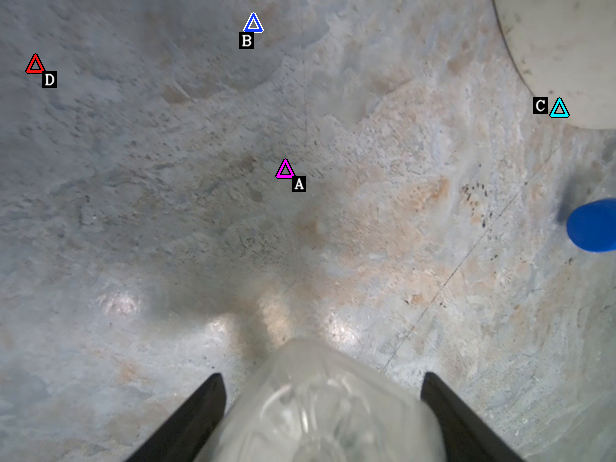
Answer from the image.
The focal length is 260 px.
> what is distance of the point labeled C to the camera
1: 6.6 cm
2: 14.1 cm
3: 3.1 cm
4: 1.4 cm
2
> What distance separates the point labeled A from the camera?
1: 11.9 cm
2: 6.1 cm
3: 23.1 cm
1
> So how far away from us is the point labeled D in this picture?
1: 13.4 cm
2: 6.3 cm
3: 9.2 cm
3
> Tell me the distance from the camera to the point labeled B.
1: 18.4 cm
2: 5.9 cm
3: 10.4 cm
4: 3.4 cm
3
